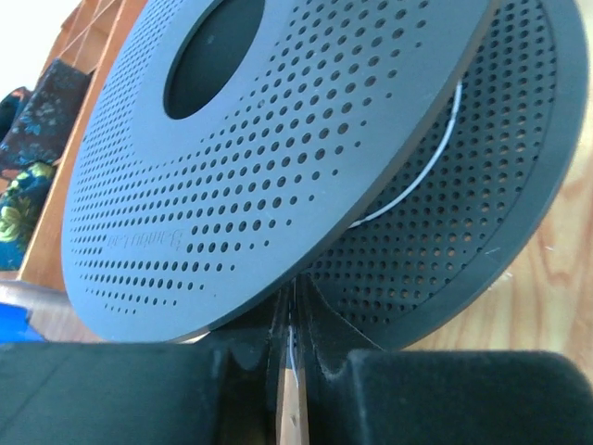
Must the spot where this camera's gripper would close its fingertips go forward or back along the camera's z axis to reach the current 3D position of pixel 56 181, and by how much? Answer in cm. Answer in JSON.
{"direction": "forward", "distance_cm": 12.9}

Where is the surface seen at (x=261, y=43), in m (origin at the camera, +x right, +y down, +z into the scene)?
(-0.010, -0.050, 0.112)

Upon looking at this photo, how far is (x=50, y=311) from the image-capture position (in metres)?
0.34

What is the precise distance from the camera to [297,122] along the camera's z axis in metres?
0.09

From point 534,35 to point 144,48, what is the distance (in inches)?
6.45

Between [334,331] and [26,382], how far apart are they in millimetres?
64

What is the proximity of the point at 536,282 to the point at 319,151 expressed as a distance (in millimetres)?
72

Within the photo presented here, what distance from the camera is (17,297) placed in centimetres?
41.2

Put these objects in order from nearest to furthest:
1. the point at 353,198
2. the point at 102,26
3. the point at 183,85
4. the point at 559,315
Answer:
the point at 353,198 → the point at 559,315 → the point at 183,85 → the point at 102,26

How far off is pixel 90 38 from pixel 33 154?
17.1 cm

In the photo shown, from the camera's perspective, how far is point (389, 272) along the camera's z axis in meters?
0.13

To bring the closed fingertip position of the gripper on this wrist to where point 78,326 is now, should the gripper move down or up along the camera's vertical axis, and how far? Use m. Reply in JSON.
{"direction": "down", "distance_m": 0.056}

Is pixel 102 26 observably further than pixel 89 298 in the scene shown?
Yes

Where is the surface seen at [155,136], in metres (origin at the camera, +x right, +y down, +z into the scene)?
(-0.050, -0.030, 0.141)

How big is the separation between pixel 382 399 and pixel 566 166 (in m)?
0.10

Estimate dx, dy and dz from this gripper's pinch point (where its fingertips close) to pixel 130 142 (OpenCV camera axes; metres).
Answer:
(-0.064, -0.051, 0.006)

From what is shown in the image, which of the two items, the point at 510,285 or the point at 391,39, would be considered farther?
the point at 510,285

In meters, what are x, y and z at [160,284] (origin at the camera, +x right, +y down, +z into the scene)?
(-0.035, 0.016, 0.104)

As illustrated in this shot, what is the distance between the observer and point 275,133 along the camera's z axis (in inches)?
3.64

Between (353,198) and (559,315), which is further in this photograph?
(559,315)

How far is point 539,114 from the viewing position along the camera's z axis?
117 mm

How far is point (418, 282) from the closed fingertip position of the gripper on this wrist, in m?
0.05

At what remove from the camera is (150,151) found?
0.456ft

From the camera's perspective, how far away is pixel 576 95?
0.11 m

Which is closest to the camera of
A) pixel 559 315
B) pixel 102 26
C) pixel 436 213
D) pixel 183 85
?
pixel 559 315

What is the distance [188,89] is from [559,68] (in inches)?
5.05

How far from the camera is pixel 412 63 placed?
72 mm
